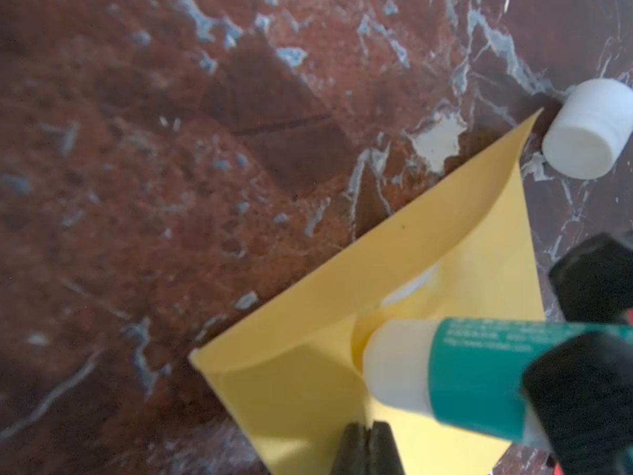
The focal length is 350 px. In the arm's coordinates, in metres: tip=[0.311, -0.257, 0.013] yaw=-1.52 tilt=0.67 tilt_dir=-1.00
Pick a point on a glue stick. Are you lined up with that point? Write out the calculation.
Glue stick: pixel (480, 364)
Spot straight below the gripper: (357, 430)
Gap right in the picture ≈ 0.007 m
Gap up in the picture ≈ 0.031 m
Picture right, in the arm's axes = (cos(yaw), sin(yaw)) = (cos(-1.52), sin(-1.52)) = (0.051, -0.999)
Picture up, in the arm's axes = (-sin(yaw), cos(yaw)) = (0.999, 0.051)
Move = gap right * picture right + gap up * picture up = 0.007 * (0.051, -0.999) + 0.031 * (0.999, 0.051) = (0.031, -0.005) m
Goal = tip + move = (0.311, -0.257) + (0.031, -0.005) = (0.342, -0.262) m
Distance to move = sqrt(0.031^2 + (-0.005)^2) = 0.031 m
Lined up (within 0.02 m)? 0.031 >= 0.02, so no
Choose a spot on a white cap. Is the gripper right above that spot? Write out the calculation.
White cap: pixel (590, 134)
Spot straight below the gripper: (357, 430)
Gap right in the picture ≈ 0.076 m
Gap up in the picture ≈ 0.078 m
Picture right, in the arm's axes = (cos(yaw), sin(yaw)) = (cos(-1.52), sin(-1.52)) = (0.051, -0.999)
Picture up, in the arm's axes = (-sin(yaw), cos(yaw)) = (0.999, 0.051)
Move = gap right * picture right + gap up * picture up = 0.076 * (0.051, -0.999) + 0.078 * (0.999, 0.051) = (0.082, -0.072) m
Goal = tip + move = (0.311, -0.257) + (0.082, -0.072) = (0.393, -0.329) m
Distance to move = sqrt(0.082^2 + (-0.072)^2) = 0.109 m
Lined up (within 0.02 m)? 0.109 >= 0.02, so no
